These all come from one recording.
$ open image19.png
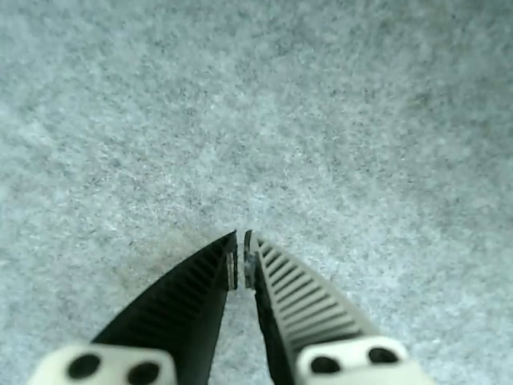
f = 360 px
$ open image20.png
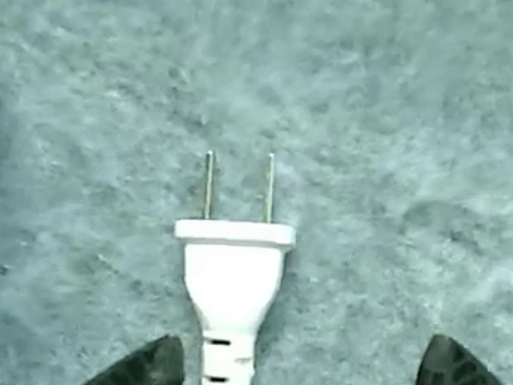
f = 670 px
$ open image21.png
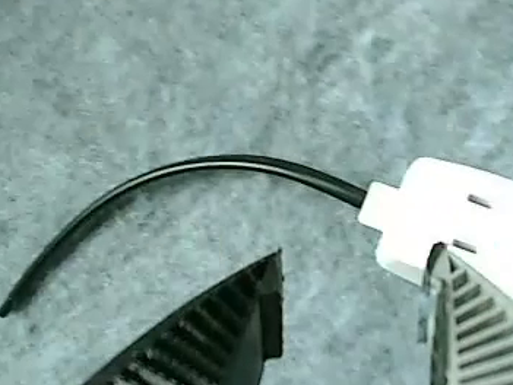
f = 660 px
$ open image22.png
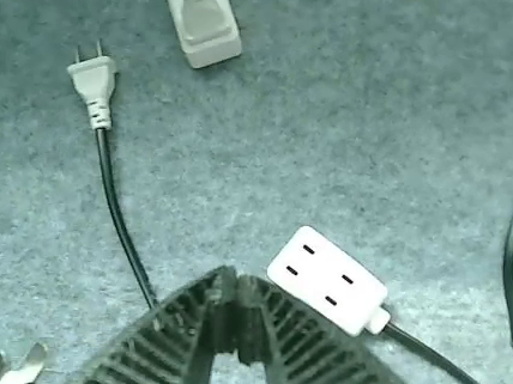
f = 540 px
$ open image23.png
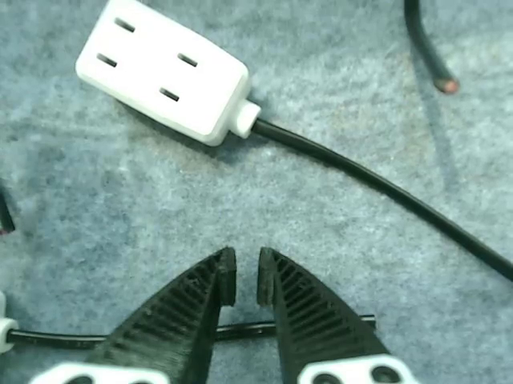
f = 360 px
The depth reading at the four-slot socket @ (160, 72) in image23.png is 11.2 cm.
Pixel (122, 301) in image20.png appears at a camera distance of 14.4 cm.
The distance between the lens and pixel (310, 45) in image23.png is 12.8 cm.
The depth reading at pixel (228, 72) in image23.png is 11.1 cm.
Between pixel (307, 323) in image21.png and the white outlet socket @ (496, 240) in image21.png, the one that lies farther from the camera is pixel (307, 323) in image21.png.
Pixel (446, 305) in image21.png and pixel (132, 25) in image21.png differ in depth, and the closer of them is pixel (446, 305) in image21.png.
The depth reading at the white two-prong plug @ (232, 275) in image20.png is 13.2 cm.
